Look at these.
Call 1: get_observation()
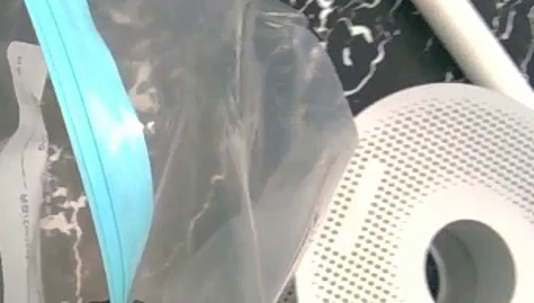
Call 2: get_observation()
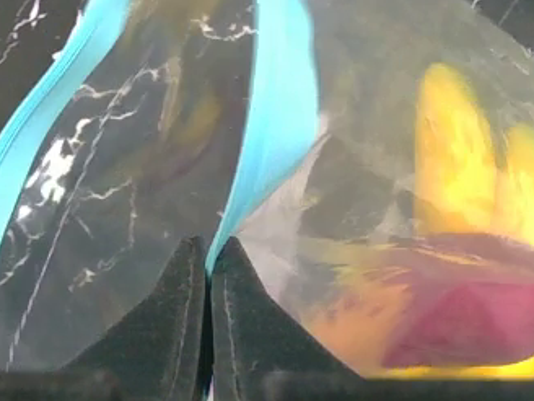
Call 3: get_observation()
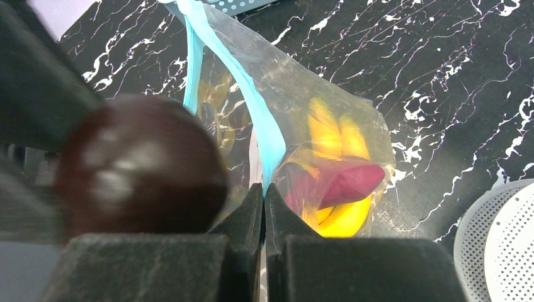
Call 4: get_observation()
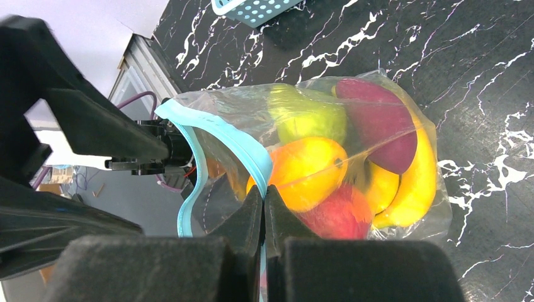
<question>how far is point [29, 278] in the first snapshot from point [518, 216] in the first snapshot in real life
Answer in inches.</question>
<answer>10.3</answer>
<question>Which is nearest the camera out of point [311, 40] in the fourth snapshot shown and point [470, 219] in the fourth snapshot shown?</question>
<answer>point [470, 219] in the fourth snapshot shown</answer>
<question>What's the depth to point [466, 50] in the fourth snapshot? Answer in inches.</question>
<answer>11.1</answer>
